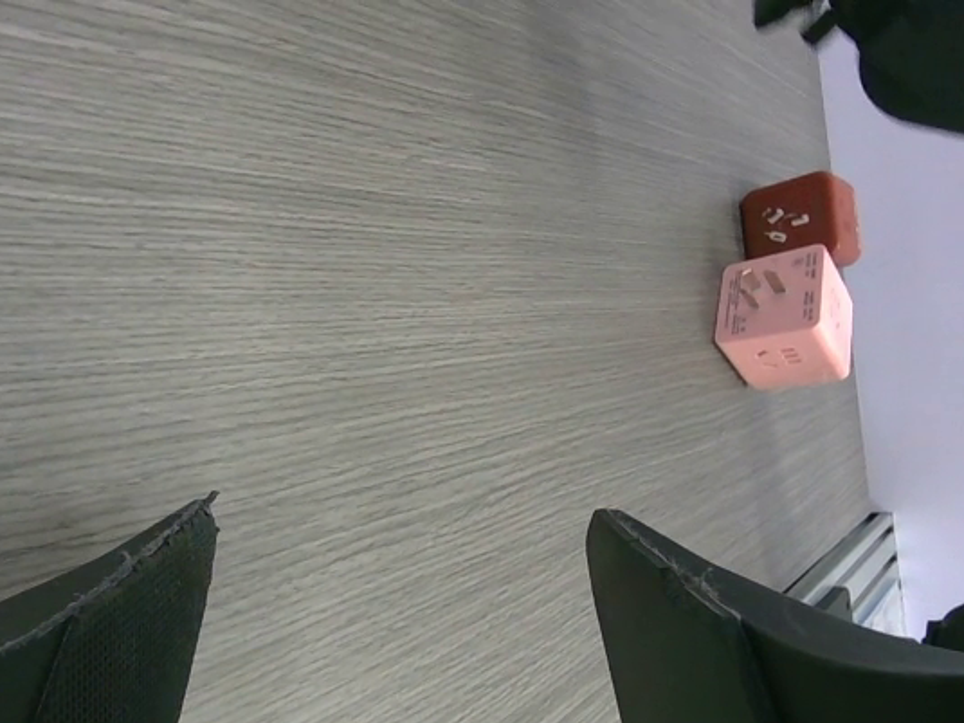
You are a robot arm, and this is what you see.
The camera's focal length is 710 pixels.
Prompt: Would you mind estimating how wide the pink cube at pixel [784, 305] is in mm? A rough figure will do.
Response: Side to side, the width of the pink cube at pixel [784, 305] is about 82 millimeters.

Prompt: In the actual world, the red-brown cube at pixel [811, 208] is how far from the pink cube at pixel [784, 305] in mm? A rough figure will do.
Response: The distance of the red-brown cube at pixel [811, 208] from the pink cube at pixel [784, 305] is about 88 millimeters.

